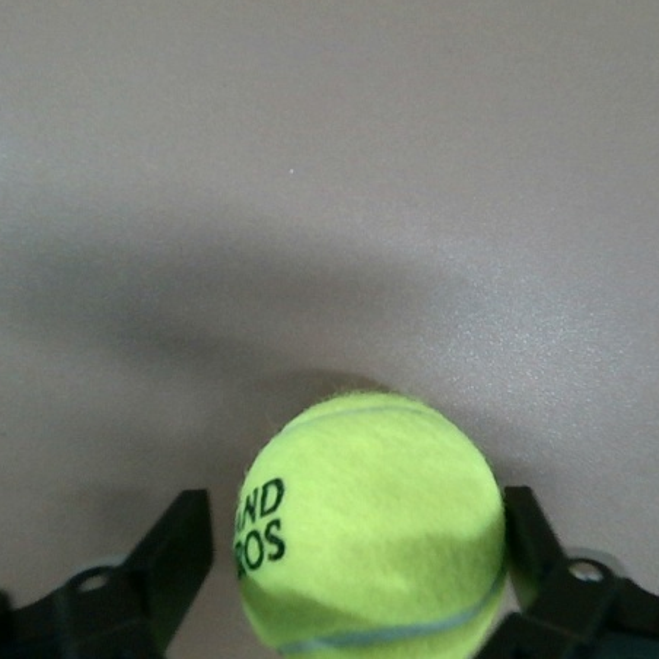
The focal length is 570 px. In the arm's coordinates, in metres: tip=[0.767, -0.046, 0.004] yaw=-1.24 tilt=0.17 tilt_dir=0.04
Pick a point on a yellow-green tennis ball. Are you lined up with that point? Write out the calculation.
Yellow-green tennis ball: at (362, 521)
Going straight down, the gripper lands at: (358, 516)
Error right in the picture ≈ 0.002 m
Error up in the picture ≈ 0.015 m
Picture right, in the arm's axes = (cos(yaw), sin(yaw)) = (cos(-1.24), sin(-1.24)) = (0.325, -0.946)
Picture up, in the arm's axes = (-sin(yaw), cos(yaw)) = (0.946, 0.325)
Move = error right × picture right + error up × picture up = 0.002 × (0.325, -0.946) + 0.015 × (0.946, 0.325) = (0.015, 0.003) m
Goal = tip + move = (0.767, -0.046) + (0.015, 0.003) = (0.782, -0.043) m
Length of the move = √(0.015² + 0.003²) = 0.015 m
Lined up (within 0.02 m)? 0.015 < 0.02, so yes
